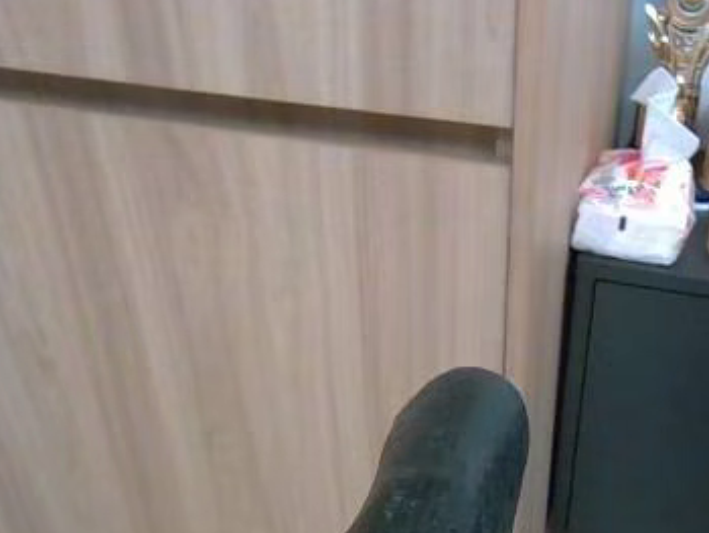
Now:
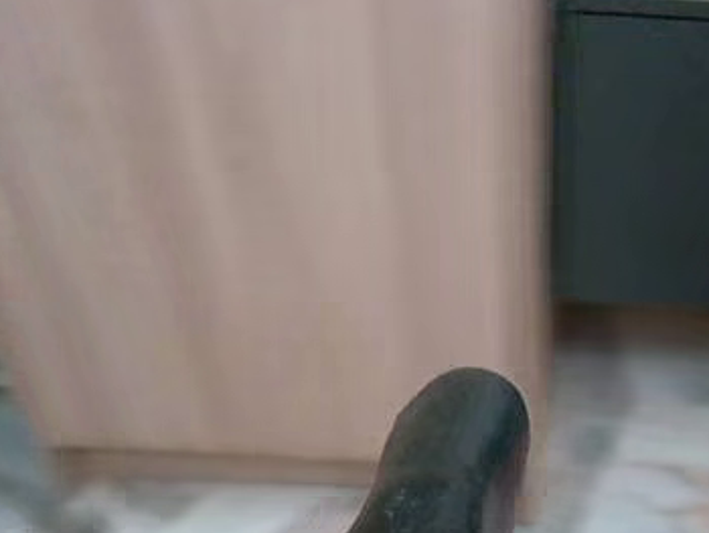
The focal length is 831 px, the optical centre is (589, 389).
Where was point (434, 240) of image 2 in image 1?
hidden
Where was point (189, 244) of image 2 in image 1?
[156, 490]
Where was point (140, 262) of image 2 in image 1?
[106, 499]
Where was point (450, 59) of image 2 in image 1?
[436, 366]
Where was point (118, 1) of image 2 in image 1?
[92, 274]
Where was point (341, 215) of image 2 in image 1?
[313, 488]
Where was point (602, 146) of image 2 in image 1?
[616, 409]
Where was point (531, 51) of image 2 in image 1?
[536, 337]
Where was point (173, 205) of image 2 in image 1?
[141, 455]
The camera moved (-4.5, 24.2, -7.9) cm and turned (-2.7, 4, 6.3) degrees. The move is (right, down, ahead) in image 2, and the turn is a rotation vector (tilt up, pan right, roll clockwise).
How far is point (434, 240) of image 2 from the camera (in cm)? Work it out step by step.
Same point in image 1: hidden, so can't triangulate
Depth ≈ 78.6 cm
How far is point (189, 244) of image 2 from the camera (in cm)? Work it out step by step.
Same point in image 1: (156, 490)
Lens distortion: small
Corrected for the turn = (156, 490) rotated by (2.7, -4, -6.3) degrees = (95, 505)
Disparity in y = 505 − 244 = 261 px
Pixels from centre = 505 − 389 = 116 px
Depth = (focal length × move down − pixels from centre × move ahead) ÷ disparity = (831 × 24.2 − 116 × (-7.9)) ÷ 261 = (20110.2 − (-916.4)) ÷ 261 = 21026.6 ÷ 261 = 80.6 cm
